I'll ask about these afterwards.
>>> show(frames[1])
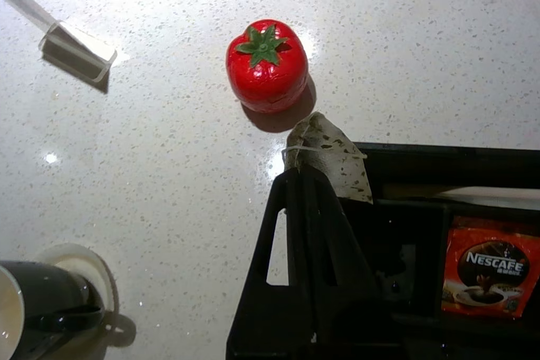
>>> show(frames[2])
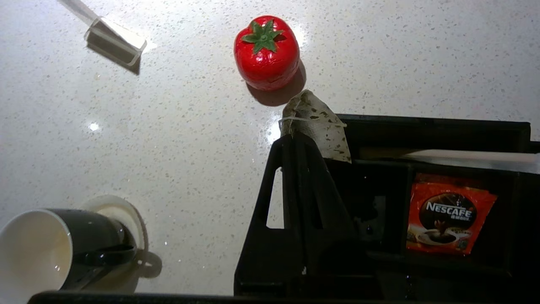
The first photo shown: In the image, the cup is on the left.
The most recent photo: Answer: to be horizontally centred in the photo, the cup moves right.
